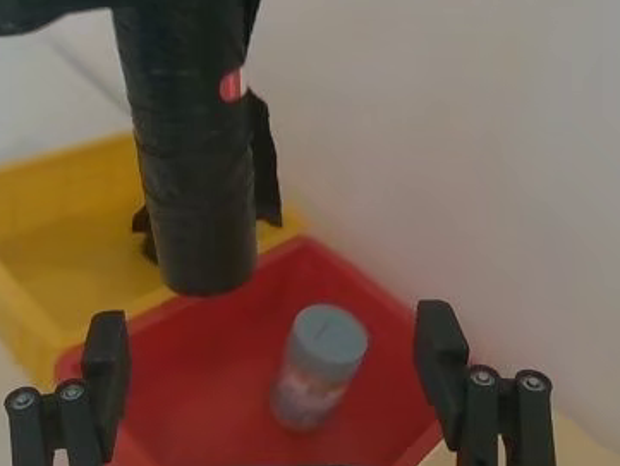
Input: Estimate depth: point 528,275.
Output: Approx. 48.0 centimeters
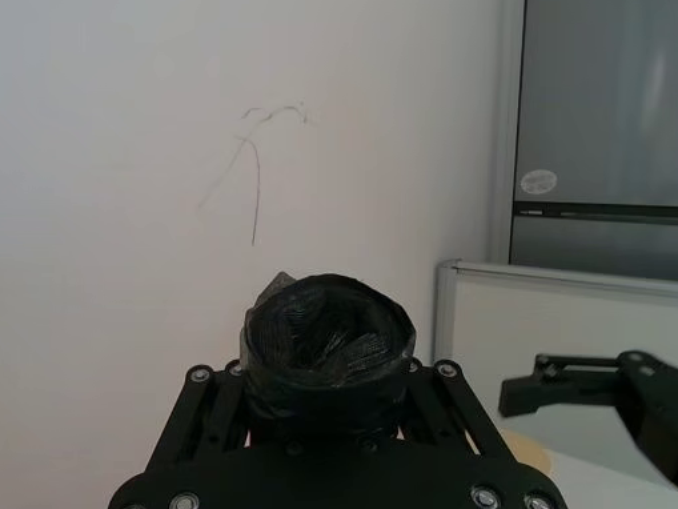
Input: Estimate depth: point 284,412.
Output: Approx. 13.3 centimeters
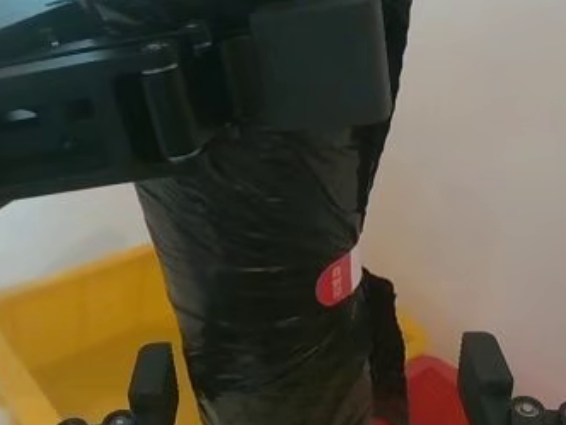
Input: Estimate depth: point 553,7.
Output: Approx. 36.5 centimeters
